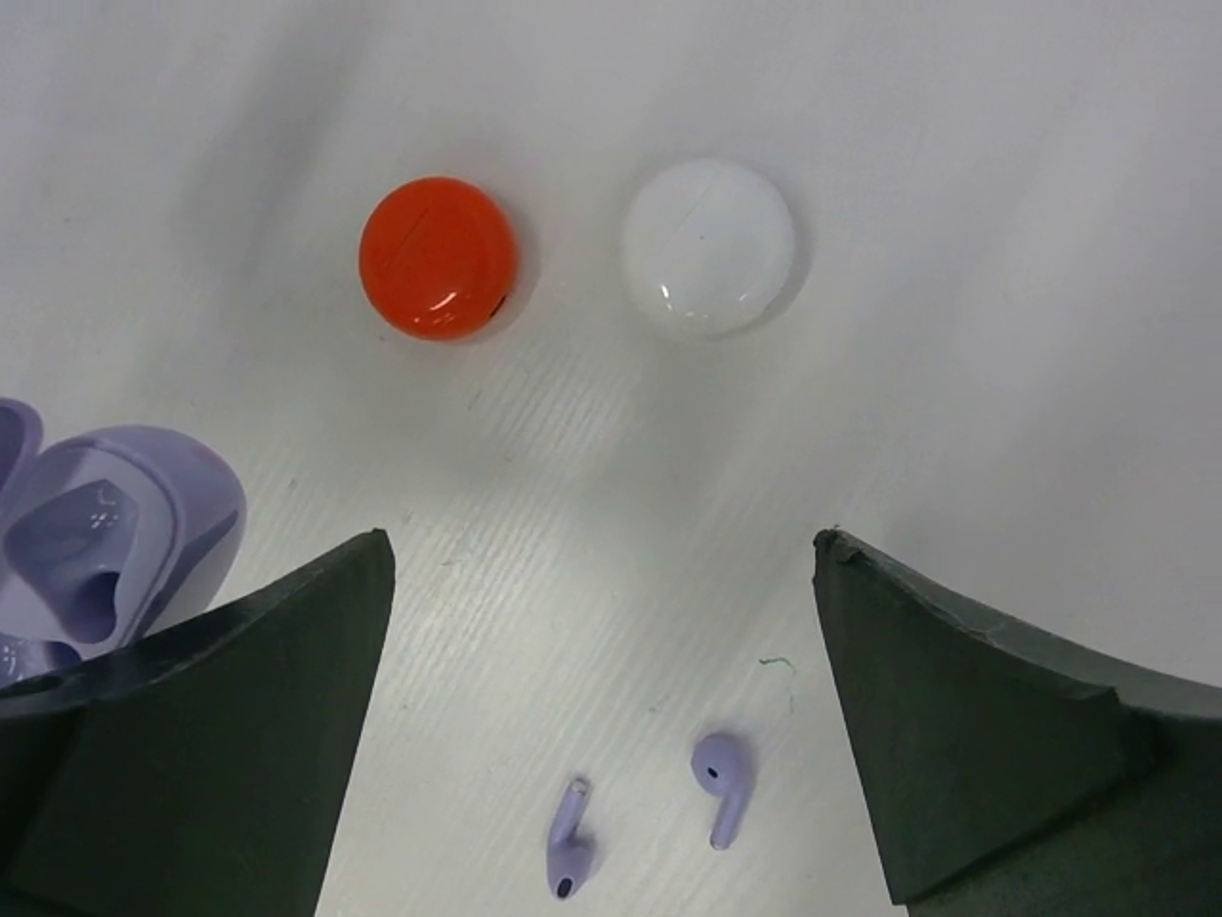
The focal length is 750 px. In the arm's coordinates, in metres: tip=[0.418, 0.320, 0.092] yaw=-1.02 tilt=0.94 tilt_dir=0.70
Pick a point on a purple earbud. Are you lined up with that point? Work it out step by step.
Purple earbud: pixel (718, 759)
Going straight down, the gripper lands at: (654, 526)
Error right in the image ≈ 0.020 m
Error up in the image ≈ -0.065 m
Image right, in the arm's axes = (cos(yaw), sin(yaw)) = (cos(-1.02), sin(-1.02)) = (0.523, -0.852)
Image up, in the arm's axes = (-sin(yaw), cos(yaw)) = (0.852, 0.523)
Move = error right · image right + error up · image up = 0.020 · (0.523, -0.852) + (-0.065) · (0.852, 0.523) = (-0.045, -0.051) m
Goal = tip + move = (0.418, 0.320) + (-0.045, -0.051) = (0.373, 0.269) m
Length of the move = √((-0.045)² + (-0.051)²) = 0.068 m
Lined up (within 0.02 m)? 0.068 ≥ 0.02, so no
